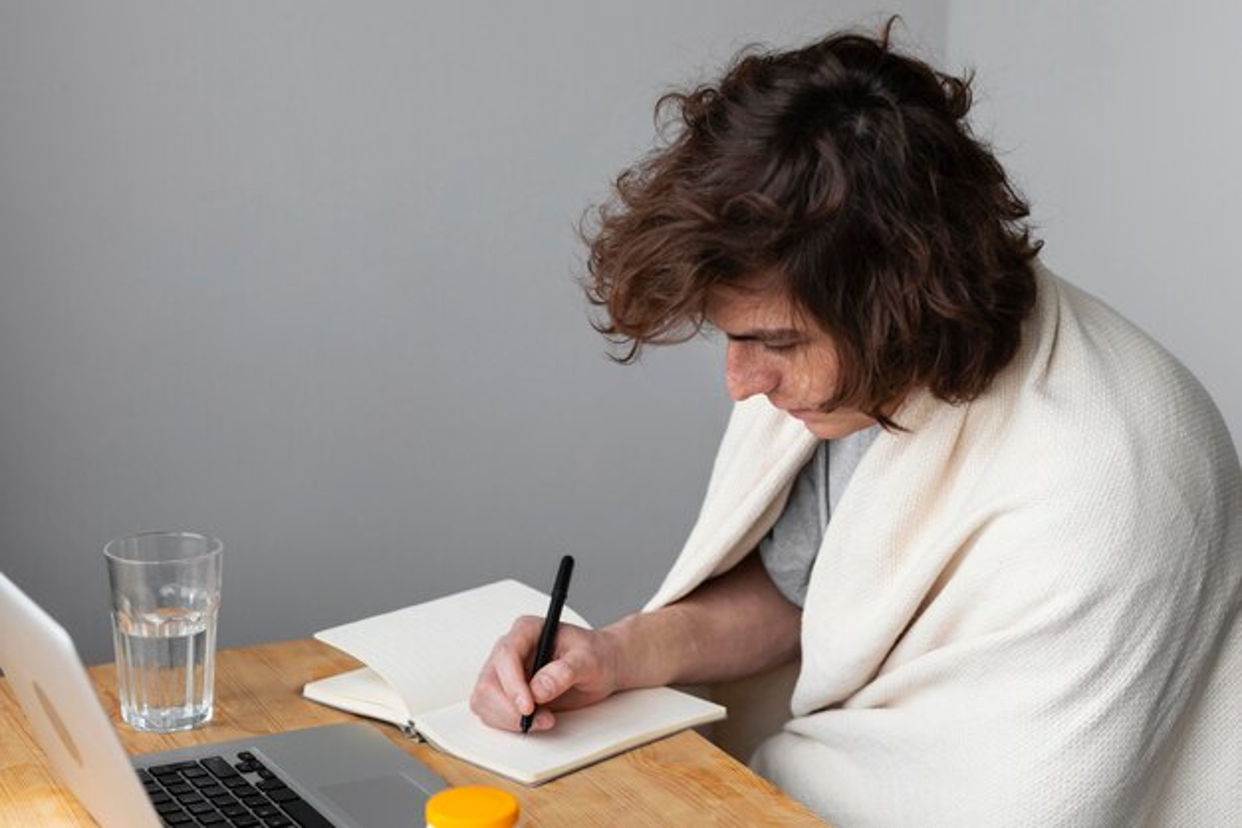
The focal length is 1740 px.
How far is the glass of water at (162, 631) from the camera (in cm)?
139.4
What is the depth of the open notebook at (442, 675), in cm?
147.2
